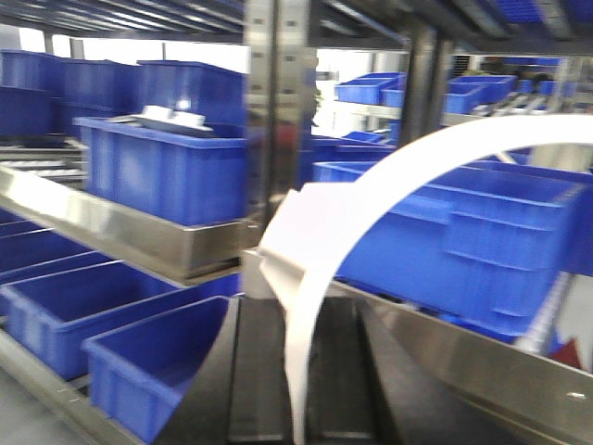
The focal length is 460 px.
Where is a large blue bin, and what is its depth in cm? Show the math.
Position in the image: (183, 180)
Edges: (158, 215), (162, 131)
Apparent span = sqrt((162 - 158)^2 + (215 - 131)^2) = 84 px
Physical span ≈ 14.7 cm
Distance from the camera = focal length * physical span / apparent span = 460 * 14.7 / 84 = 80.5 cm
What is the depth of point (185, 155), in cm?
77.5
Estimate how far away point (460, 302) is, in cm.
57.9
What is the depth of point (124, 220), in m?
0.858
